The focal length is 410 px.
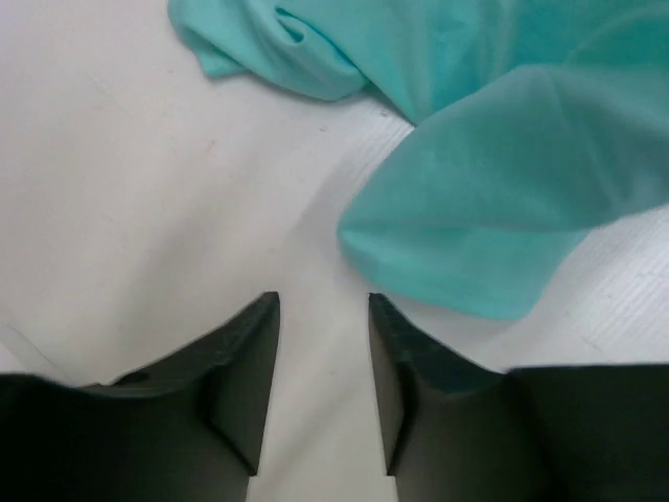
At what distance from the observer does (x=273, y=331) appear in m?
0.141

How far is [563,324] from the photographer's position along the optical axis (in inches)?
9.80

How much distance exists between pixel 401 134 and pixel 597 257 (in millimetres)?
142

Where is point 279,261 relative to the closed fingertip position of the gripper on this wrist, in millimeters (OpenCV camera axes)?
(-34, -13, 133)

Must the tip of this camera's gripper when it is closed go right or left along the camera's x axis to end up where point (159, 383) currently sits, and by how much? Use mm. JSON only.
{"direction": "left", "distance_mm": 25}

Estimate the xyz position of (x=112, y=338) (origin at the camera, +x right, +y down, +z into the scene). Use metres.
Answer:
(-0.170, 0.061, 0.306)

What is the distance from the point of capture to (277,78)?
0.254 metres

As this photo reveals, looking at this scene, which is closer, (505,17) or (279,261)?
(505,17)

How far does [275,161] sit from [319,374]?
14.9 cm

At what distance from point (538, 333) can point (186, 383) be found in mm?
238

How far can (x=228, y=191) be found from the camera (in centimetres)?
28.9

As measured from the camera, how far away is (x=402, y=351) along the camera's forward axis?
90 mm

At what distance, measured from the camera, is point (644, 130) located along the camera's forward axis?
12.0 cm

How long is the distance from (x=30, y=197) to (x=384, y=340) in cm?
34.2

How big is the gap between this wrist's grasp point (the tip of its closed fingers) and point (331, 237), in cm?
12.9

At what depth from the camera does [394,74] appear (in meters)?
0.242

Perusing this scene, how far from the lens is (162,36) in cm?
29.8

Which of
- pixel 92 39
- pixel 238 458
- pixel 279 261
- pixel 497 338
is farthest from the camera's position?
pixel 92 39

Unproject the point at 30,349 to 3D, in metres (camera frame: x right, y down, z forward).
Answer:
(-0.241, 0.073, 0.318)

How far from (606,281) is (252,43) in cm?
26.2

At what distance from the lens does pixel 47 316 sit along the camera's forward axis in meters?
0.317

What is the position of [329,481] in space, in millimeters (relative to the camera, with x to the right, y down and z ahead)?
(-5, 153, 277)

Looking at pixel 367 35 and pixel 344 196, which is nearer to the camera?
pixel 367 35

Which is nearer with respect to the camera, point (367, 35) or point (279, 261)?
point (367, 35)

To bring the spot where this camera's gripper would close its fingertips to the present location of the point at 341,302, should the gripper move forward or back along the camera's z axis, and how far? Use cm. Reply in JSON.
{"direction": "forward", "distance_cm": 12.5}

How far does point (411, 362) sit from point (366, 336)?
0.192 m

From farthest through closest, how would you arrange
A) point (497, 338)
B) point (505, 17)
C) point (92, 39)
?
point (92, 39) → point (497, 338) → point (505, 17)
